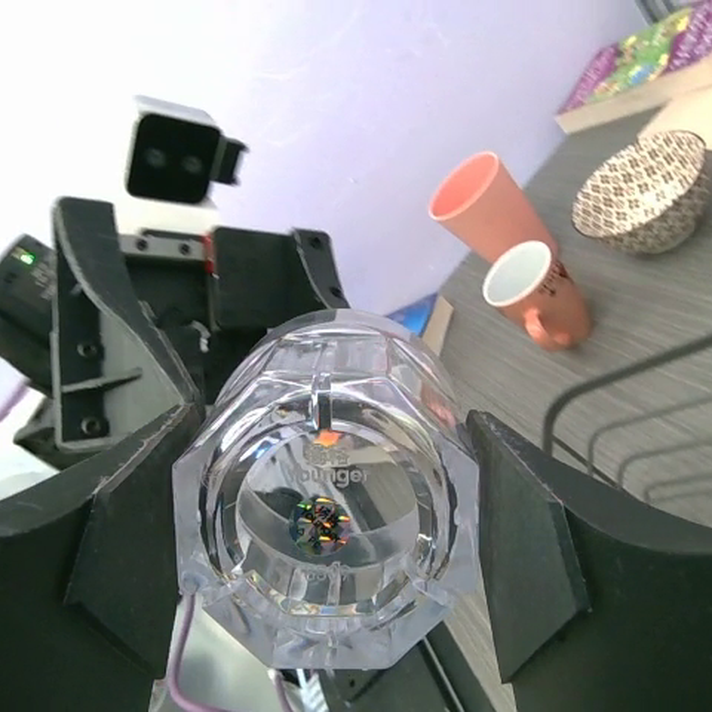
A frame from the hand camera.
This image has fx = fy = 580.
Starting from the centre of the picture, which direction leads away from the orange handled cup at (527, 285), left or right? left
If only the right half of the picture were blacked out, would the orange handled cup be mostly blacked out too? yes
